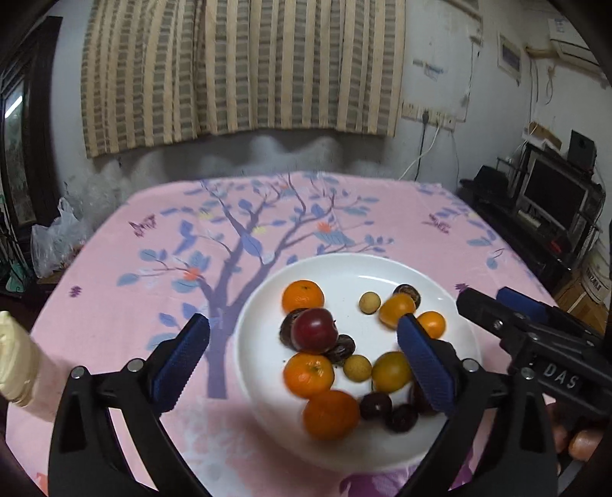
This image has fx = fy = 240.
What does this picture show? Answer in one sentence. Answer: A black gripper with blue pads is positioned over a white plate of assorted round fruits and other items on a table in a room.
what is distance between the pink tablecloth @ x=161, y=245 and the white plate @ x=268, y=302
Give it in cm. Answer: 23.4
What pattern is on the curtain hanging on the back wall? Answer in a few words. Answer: Vertical stripes
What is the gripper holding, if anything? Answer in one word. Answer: Nothing
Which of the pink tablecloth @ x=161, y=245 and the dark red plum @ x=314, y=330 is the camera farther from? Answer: pink tablecloth
